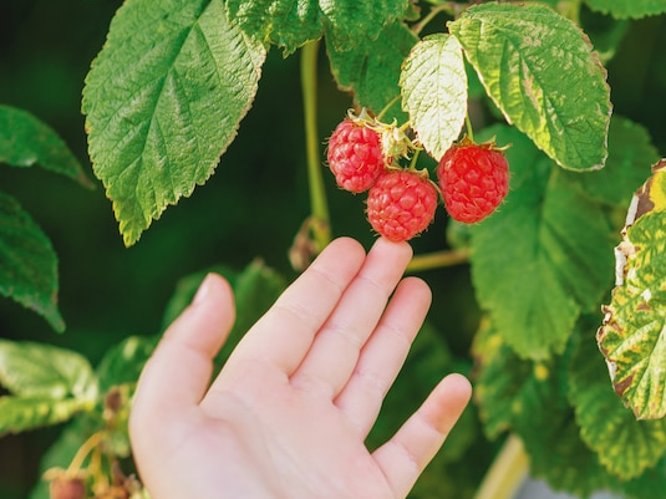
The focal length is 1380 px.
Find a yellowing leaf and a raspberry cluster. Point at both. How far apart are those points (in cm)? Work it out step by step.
Yellowing leaf: at (540, 77), depth ~ 31.0 cm
Raspberry cluster: at (410, 186), depth ~ 33.6 cm
Gap in the image plane ~ 3.7 cm
Depth gap = 33.6 - 31.0 = 2.6 cm
Straight-line distance = sqrt(gap in the image plane**2 + depth gap**2) = sqrt(3.7**2 + 2.6**2) = 4.5 cm
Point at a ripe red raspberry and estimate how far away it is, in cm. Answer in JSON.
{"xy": [472, 181], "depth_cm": 33.3}
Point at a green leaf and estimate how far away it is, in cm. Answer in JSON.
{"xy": [540, 253], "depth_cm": 40.5}
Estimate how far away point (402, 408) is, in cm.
49.6
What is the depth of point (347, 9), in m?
0.32
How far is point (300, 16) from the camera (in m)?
0.32
